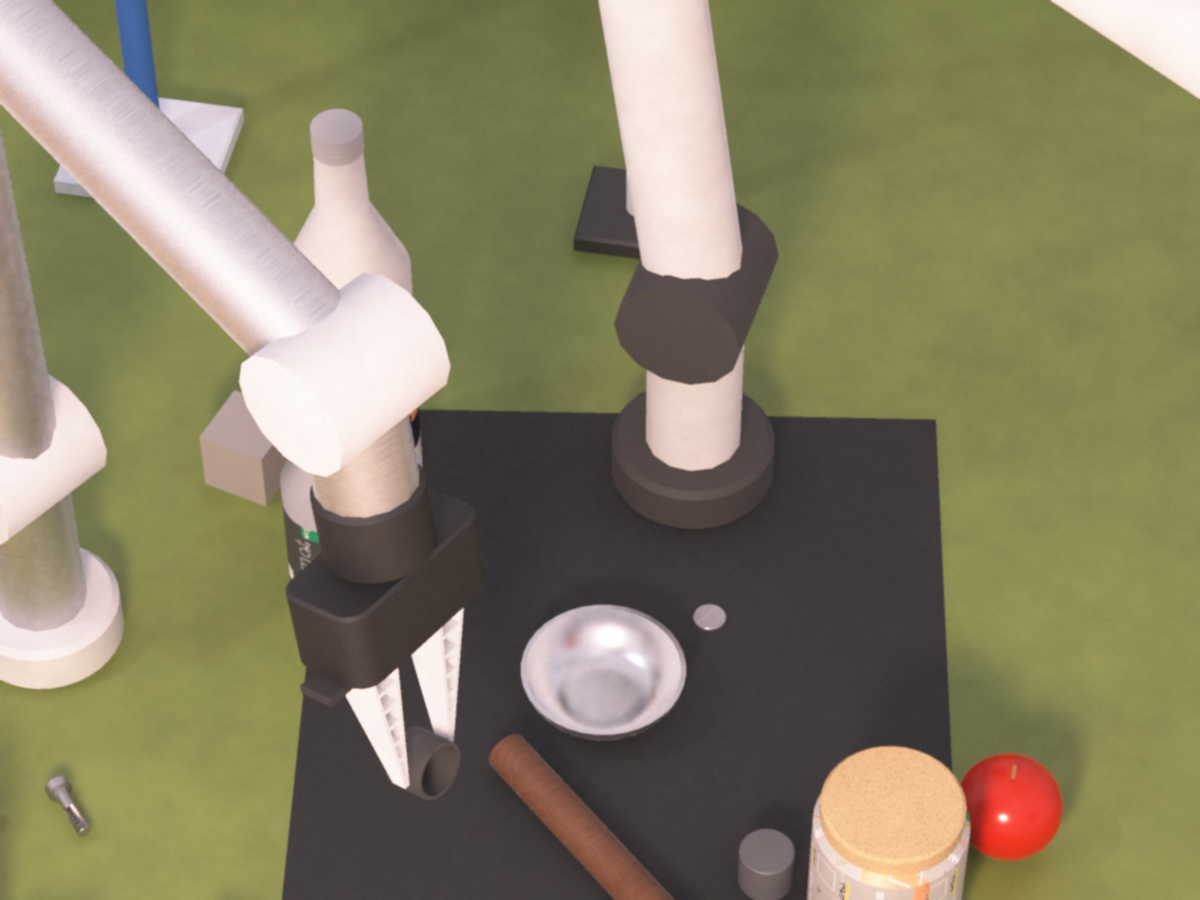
distance camera to the cap seen at (429, 762) (feet): 6.4
distance from the bolt seen at (62, 795) to the cap seen at (429, 762) (feet): 0.9
pixel (185, 231)-the cube seen at (240, 454) closer to camera: pixel (185, 231)
the jar seen at (889, 829) camera range (feet): 6.5
the jar seen at (889, 829) / the cube seen at (240, 454) distance (feet): 1.7
the bolt seen at (62, 795) compared to pixel (610, 138), nearer: bolt seen at (62, 795)
distance camera to pixel (372, 849) (feet): 6.9
camera range to pixel (840, 734) (feet): 7.0
